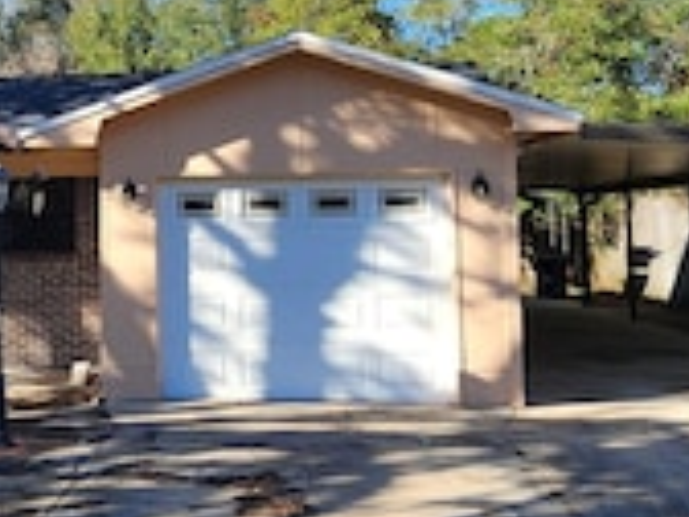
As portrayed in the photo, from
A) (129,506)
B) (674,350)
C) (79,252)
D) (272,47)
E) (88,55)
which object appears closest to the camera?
(129,506)

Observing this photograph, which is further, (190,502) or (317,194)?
(317,194)

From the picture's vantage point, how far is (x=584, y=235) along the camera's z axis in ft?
79.3

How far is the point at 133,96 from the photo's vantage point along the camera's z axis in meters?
10.2

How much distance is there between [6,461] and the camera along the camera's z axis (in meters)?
8.31

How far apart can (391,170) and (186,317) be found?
2.22 m

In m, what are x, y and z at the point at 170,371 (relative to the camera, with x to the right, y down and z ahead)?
(-1.59, 1.00, 10.79)

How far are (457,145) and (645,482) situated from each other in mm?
3463

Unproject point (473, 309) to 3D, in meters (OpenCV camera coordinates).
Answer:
(1.02, 0.41, 10.85)

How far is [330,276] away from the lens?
35.6 ft

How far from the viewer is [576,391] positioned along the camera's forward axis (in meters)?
12.1

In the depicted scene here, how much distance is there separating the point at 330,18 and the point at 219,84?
730 inches

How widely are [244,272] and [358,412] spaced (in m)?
1.53

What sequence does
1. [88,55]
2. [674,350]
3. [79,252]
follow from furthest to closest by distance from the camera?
[88,55] → [674,350] → [79,252]

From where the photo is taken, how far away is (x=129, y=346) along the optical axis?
1067 centimetres

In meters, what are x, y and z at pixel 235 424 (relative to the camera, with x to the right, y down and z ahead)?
(-0.92, 1.32, 9.85)

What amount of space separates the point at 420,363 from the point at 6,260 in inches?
174

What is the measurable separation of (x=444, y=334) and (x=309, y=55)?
2.68m

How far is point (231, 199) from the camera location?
35.3ft

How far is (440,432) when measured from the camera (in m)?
9.76

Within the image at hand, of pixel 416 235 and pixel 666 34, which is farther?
pixel 666 34

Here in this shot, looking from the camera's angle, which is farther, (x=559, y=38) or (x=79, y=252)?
(x=559, y=38)

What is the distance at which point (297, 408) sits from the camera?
34.9ft
